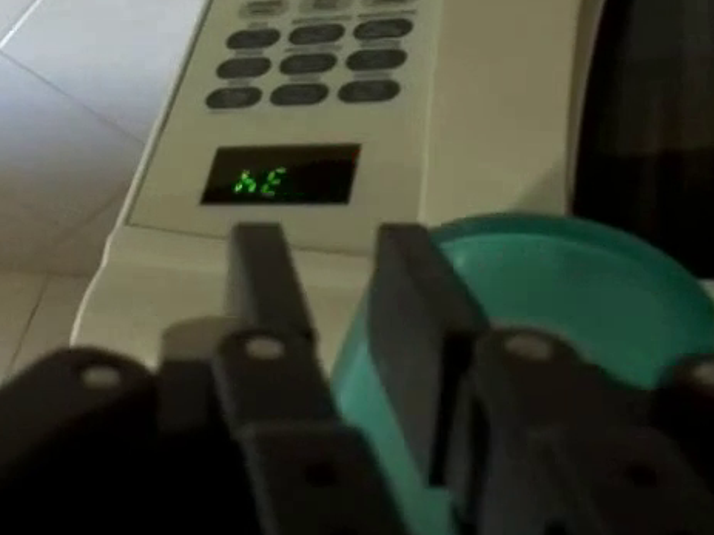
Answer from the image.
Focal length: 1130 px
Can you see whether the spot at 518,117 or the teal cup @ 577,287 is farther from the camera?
The spot at 518,117
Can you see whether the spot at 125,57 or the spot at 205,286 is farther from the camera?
The spot at 125,57
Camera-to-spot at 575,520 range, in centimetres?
~10.3 cm
